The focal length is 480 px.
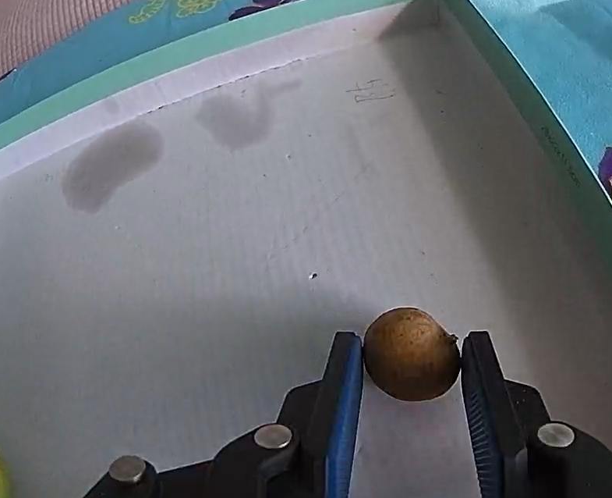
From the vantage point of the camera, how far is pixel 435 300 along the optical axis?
147 mm

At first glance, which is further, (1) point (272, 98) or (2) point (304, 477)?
(1) point (272, 98)

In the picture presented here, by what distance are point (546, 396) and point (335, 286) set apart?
76 millimetres

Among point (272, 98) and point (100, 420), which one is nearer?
point (100, 420)

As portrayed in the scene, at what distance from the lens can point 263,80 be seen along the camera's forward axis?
220 mm

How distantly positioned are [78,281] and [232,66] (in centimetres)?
12.2

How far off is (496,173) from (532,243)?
1.24 inches

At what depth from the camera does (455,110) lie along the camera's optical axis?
182mm

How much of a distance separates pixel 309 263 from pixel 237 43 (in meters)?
0.117

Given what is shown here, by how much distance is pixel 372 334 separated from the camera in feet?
0.405

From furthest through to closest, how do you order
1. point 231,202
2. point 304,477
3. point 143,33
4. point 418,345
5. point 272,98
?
point 143,33 → point 272,98 → point 231,202 → point 418,345 → point 304,477

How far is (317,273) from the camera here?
0.162 metres

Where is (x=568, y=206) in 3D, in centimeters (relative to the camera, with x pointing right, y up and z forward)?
(8.4, 1.3, 13.7)

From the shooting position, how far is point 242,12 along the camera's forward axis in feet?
0.852

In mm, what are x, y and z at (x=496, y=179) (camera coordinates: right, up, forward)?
(68, 25, 162)

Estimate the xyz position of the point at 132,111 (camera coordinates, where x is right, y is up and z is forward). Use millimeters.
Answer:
(-92, 68, 229)

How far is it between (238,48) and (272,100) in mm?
33

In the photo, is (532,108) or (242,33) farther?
(242,33)

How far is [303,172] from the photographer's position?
18.6cm

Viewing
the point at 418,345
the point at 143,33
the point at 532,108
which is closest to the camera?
the point at 418,345

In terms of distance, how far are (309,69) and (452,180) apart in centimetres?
9.4

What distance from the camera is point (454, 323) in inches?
5.56

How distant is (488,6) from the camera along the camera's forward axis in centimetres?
21.2
